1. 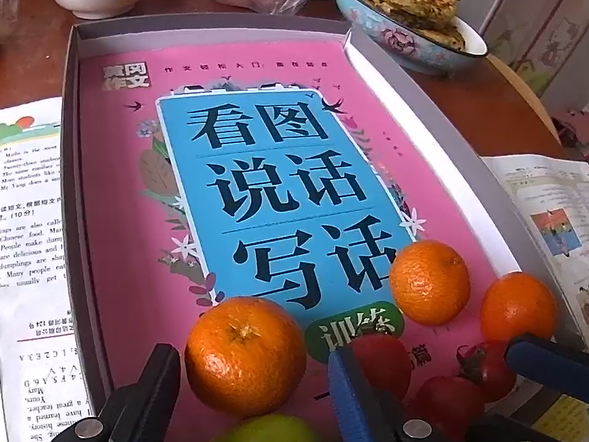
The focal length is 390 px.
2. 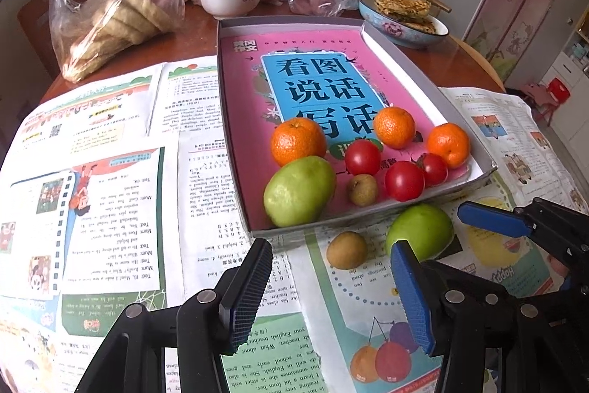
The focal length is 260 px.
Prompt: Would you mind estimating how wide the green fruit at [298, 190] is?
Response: Somewhere near 4.5cm.

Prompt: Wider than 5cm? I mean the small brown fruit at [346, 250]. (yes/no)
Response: No

